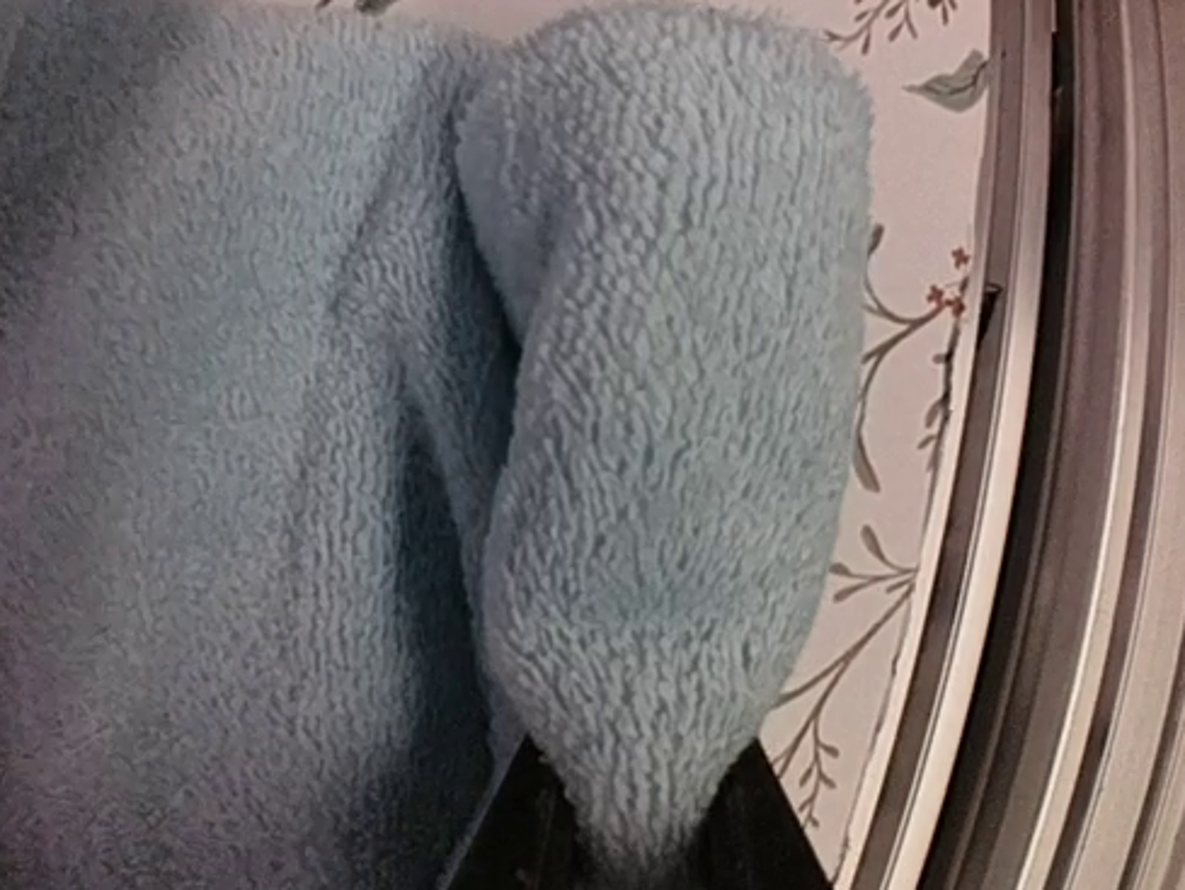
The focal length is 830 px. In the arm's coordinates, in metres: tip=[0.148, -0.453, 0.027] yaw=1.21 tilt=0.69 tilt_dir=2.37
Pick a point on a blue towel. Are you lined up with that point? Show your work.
Blue towel: at (362, 411)
Where the gripper would land, going straight down: (640, 757)
Offset right in the image ≈ -0.034 m
Offset up in the image ≈ 0.044 m
Image right, in the arm's axes = (cos(yaw), sin(yaw)) = (cos(1.21), sin(1.21)) = (0.353, 0.936)
Image up, in the arm's axes = (-sin(yaw), cos(yaw)) = (-0.936, 0.353)
Move = offset right × image right + offset up × image up = -0.034 × (0.353, 0.936) + 0.044 × (-0.936, 0.353) = (-0.053, -0.016) m
Goal = tip + move = (0.148, -0.453) + (-0.053, -0.016) = (0.095, -0.469) m
Length of the move = √((-0.053)² + (-0.016)²) = 0.055 m
Lined up (within 0.02 m)? 0.055 ≥ 0.02, so no
